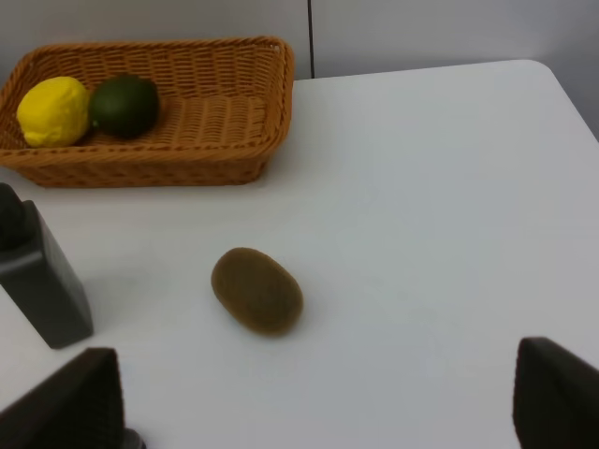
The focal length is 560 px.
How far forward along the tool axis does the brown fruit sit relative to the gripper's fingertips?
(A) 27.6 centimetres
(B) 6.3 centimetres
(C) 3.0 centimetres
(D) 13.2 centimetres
A
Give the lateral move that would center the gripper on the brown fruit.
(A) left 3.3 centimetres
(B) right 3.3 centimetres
A
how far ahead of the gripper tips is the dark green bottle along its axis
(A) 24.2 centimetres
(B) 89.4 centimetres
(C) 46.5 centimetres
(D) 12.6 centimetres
A
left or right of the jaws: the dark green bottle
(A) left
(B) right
A
